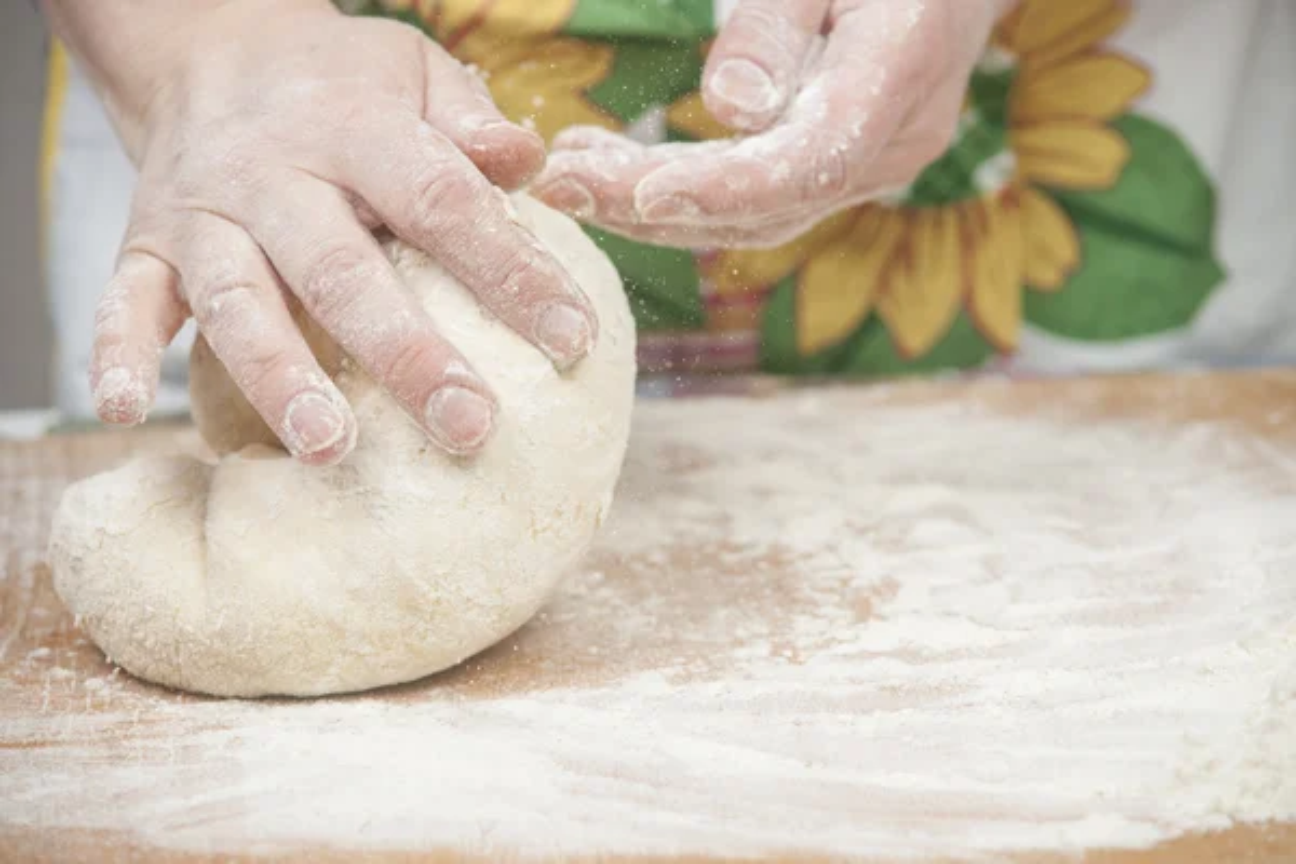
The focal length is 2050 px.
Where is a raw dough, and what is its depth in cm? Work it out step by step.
Position in the image: (361, 517)
Edges: (89, 633), (629, 392)
Size in the image = √((629 − 89)² + (633 − 392)²) = 591 px
Physical size ≈ 16.5 cm
Distance from the camera = focal length × physical size ÷ size in the image = 2050 × 16.5 ÷ 591 = 57.2 cm
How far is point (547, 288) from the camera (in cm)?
56.5
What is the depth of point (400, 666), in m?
0.576
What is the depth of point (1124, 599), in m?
0.632
